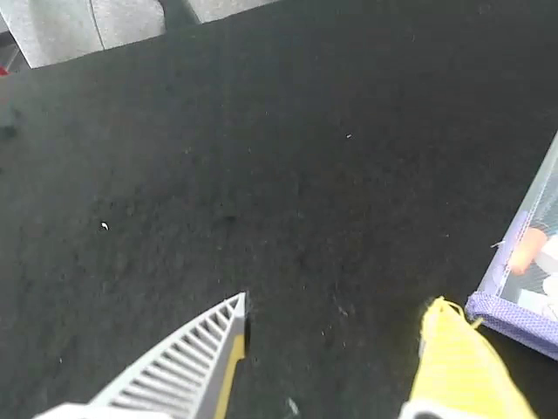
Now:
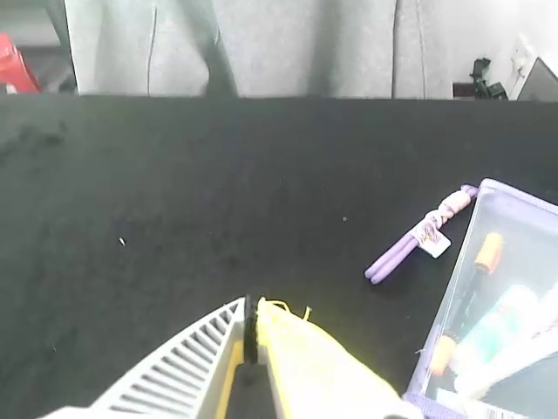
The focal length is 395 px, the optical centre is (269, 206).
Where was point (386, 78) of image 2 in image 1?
out of view
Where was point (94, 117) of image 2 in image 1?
[45, 93]
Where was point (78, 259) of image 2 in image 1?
[64, 257]
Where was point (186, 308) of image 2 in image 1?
[188, 285]
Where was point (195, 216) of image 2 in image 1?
[177, 179]
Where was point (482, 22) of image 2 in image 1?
out of view
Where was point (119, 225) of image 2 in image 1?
[99, 209]
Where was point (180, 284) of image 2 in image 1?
[177, 259]
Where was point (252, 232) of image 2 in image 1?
[243, 181]
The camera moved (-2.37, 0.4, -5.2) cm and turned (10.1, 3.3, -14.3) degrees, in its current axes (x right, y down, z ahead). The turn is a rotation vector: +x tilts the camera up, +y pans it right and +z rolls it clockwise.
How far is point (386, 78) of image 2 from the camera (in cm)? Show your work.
Same point in image 1: out of view, so can't triangulate
Depth: about 61.2 cm
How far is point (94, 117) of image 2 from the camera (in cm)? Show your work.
Same point in image 1: (45, 93)
Lens distortion: small
Corrected for the turn = (45, 93) rotated by (-10.1, -3.3, 14.3) degrees = (52, 109)
Disparity in x = 52 - 94 = -42 px
Pixels from centre = 52 - 269 = -217 px
Depth = (focal length * move right - pixels from centre * move ahead) / disparity = (395 * (-2.37) - (-217) * (-5.2)) / (-42) = (-936.15 - 1128.4) / (-42) = -2064.55 / (-42) = 49.2 cm
